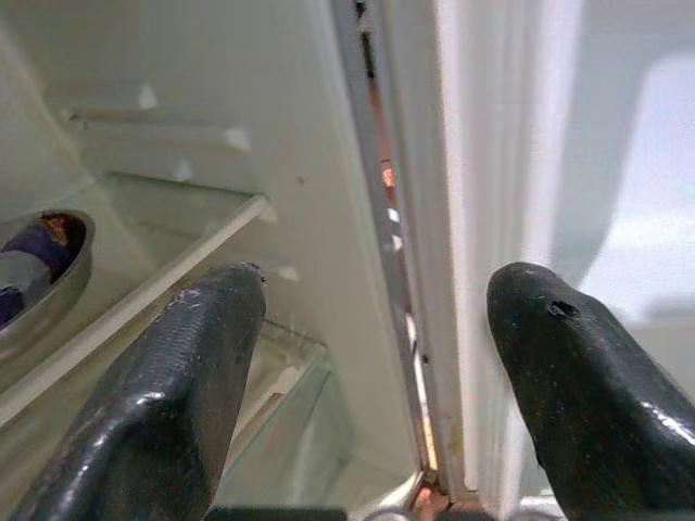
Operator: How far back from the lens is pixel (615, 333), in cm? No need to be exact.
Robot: 7 cm.
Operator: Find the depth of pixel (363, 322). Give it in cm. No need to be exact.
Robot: 38 cm.
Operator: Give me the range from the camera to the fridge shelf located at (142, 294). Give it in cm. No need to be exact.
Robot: 31 cm.
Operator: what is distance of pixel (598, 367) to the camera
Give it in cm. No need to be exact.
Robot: 6 cm.
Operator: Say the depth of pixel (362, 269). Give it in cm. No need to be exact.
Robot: 33 cm.
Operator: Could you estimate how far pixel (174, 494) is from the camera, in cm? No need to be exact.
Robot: 6 cm.
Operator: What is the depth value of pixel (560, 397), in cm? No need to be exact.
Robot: 7 cm.
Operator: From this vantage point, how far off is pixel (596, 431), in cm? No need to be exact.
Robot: 6 cm.
